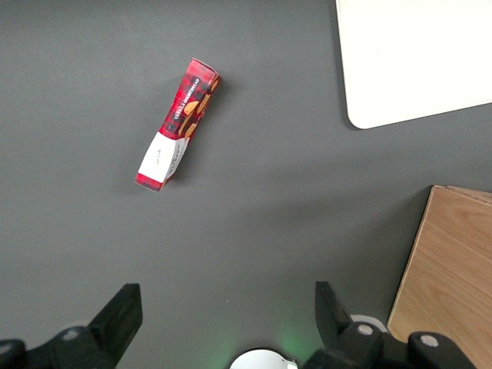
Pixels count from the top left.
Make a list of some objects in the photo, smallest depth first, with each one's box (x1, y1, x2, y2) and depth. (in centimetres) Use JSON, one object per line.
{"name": "red snack box", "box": [135, 58, 221, 191], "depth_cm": 47.6}
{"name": "white board", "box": [337, 0, 492, 129], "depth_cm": 53.9}
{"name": "wooden box", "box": [388, 186, 492, 368], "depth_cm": 54.5}

